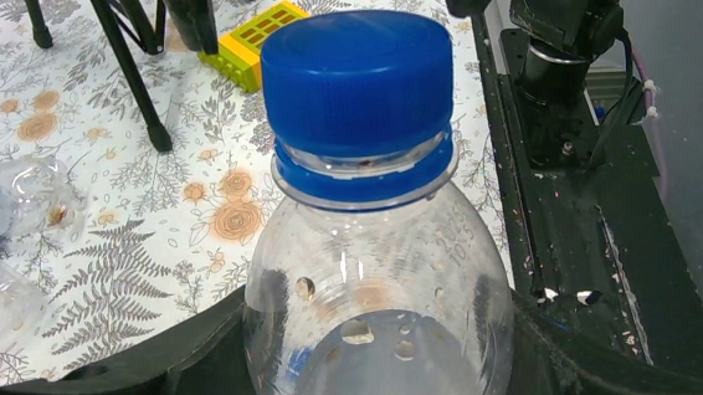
**Question:** Imagine someone sliding the blue cap @ (359, 83) over to the bottle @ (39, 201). Right or left, in the image?
**Answer:** left

**Question:** i'm wondering: would 6 inches forward take the fingertips past the bottle? Write 1 for yes and 0 for no.
**Answer:** 0

**Question:** With the blue cap @ (359, 83) as the destination, does the bottle travel closer to the camera or farther from the camera?
**Answer:** closer

